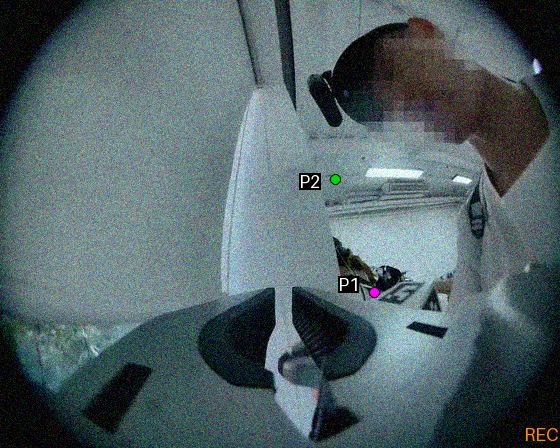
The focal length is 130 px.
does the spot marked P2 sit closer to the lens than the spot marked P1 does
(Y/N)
N
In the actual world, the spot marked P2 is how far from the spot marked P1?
2.15 m
